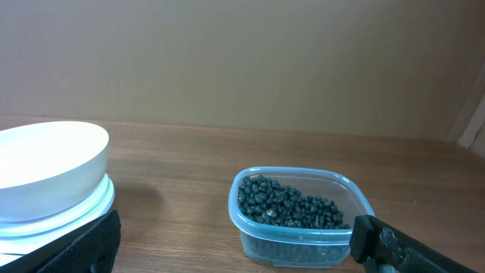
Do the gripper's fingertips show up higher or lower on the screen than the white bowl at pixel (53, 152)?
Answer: Lower.
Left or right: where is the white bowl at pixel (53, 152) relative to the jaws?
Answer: Left.
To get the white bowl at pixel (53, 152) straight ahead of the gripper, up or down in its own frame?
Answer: Down.
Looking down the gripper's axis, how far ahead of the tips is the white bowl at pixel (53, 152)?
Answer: Approximately 9.9 inches.
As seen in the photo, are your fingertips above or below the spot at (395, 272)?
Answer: Above.
